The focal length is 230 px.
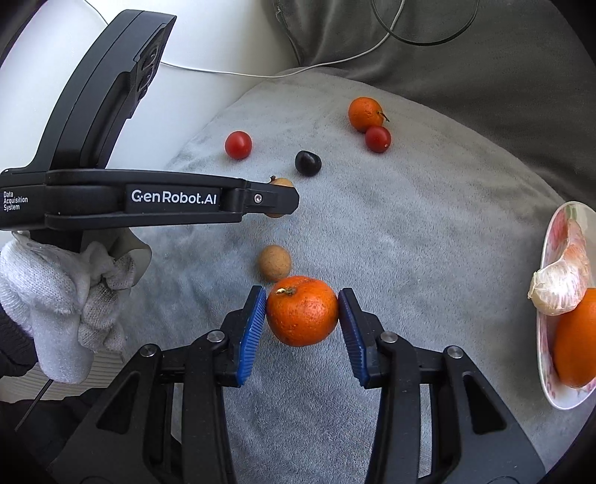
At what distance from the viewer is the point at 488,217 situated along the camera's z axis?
13.9 cm

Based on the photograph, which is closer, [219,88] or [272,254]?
[272,254]

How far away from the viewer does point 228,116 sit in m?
0.289

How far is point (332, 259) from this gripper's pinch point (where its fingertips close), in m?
0.048

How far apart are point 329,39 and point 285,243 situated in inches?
11.69

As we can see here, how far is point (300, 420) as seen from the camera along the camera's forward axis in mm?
120

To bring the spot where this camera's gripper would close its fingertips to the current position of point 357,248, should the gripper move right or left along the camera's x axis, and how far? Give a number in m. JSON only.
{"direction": "right", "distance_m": 0.042}

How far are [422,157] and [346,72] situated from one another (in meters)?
0.204

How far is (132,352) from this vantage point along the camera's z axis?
0.585 feet

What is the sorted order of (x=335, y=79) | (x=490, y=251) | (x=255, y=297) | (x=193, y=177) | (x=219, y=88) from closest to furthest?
(x=193, y=177), (x=255, y=297), (x=490, y=251), (x=335, y=79), (x=219, y=88)

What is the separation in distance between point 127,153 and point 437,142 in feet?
1.237

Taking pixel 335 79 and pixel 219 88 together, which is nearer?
pixel 335 79

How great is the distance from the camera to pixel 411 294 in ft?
0.459

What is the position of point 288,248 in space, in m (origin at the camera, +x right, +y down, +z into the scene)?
(-0.009, 0.011, 0.181)

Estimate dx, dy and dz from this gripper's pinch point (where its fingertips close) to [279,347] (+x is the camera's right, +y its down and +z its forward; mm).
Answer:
(-15, 43, 18)

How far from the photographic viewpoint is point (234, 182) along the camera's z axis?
0.086m

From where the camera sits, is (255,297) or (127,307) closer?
(255,297)

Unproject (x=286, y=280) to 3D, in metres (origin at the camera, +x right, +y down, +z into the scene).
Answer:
(-0.007, 0.025, 0.123)

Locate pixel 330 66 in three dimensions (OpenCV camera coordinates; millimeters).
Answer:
(48, -262, 283)

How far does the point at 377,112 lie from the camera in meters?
0.187

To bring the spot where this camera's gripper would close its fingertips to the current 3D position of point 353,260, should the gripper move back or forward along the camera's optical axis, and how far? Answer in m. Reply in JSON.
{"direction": "forward", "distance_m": 0.033}

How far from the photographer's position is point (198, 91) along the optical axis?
10.31 inches

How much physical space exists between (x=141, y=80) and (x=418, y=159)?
0.214m

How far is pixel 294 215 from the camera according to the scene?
19.2 cm

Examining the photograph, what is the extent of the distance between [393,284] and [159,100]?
13.57 inches

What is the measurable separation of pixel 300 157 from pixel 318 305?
135mm

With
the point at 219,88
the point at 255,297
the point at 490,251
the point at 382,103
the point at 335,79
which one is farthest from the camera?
the point at 219,88
